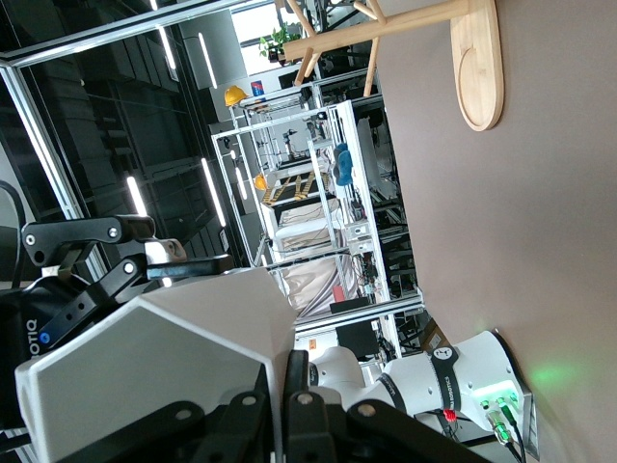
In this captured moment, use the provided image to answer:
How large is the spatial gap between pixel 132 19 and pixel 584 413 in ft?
4.814

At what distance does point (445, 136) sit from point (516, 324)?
1.337 ft

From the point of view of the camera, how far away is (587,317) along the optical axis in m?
0.467

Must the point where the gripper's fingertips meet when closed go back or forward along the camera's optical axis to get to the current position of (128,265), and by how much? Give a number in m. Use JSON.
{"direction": "forward", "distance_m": 0.084}

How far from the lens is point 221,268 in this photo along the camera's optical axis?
0.247 meters

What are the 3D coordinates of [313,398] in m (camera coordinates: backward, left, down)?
(-0.117, -0.001, 0.052)

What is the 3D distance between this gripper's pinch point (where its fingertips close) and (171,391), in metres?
0.065

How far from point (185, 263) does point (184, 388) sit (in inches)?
3.58

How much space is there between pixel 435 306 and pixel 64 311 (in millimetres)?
1197

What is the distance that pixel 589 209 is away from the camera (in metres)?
0.418

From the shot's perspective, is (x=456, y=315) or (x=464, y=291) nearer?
(x=464, y=291)

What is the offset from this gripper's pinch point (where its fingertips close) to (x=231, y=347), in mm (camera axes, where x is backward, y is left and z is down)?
(22, 19, -16)

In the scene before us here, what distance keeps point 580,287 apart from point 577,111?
0.218m

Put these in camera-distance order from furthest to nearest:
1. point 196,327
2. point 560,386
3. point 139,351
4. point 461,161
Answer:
point 461,161, point 560,386, point 139,351, point 196,327

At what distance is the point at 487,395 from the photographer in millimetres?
708

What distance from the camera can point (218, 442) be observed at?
0.090 meters

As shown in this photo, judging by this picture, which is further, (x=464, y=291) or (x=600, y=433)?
(x=464, y=291)

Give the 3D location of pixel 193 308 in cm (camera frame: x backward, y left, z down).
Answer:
(-15.3, 4.8, 3.1)

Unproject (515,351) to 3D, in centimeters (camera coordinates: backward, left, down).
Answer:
(-70.5, -38.9, 22.6)

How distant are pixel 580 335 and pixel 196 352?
517mm

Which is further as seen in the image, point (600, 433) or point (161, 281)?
point (600, 433)

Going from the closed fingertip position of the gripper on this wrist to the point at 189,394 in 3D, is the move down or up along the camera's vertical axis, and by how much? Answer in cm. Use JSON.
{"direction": "down", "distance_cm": 2.3}

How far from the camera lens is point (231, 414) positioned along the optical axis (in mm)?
110

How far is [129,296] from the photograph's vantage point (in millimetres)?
251

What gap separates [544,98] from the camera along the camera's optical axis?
1.481 ft

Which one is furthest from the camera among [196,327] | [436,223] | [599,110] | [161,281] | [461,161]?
[436,223]

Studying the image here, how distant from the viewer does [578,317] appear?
485 mm
